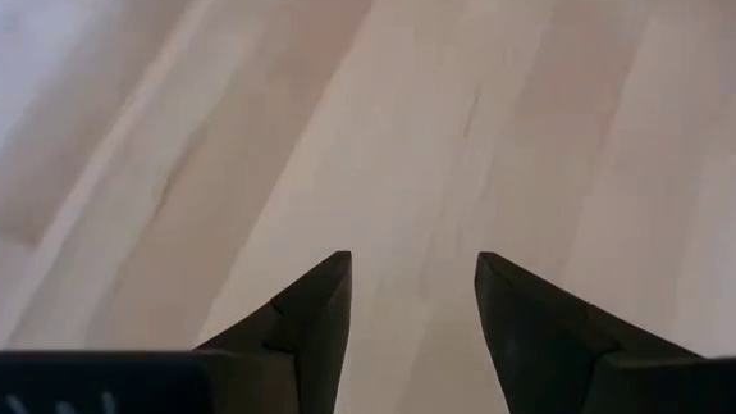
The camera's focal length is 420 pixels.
Question: depth from camera for pixel [584, 306]
1) 3.5 centimeters
2) 7.5 centimeters
Answer: 2

Question: Tell me the distance between pixel [584, 306] and pixel [508, 336]. I need it in cm.
Answer: 1.7 centimeters

Question: Figure out whether pixel [508, 336] or pixel [131, 347] is nearer the camera.
1) pixel [508, 336]
2) pixel [131, 347]
Answer: 1

Question: From the camera's point of view, how much farther is pixel [630, 30] than pixel [231, 296]?
1) 1.5 centimeters
2) 3.0 centimeters
3) 0.7 centimeters
Answer: 2

Question: For pixel [531, 387] and pixel [391, 318], whose distance to the camera is larger?
1) pixel [531, 387]
2) pixel [391, 318]
Answer: 2

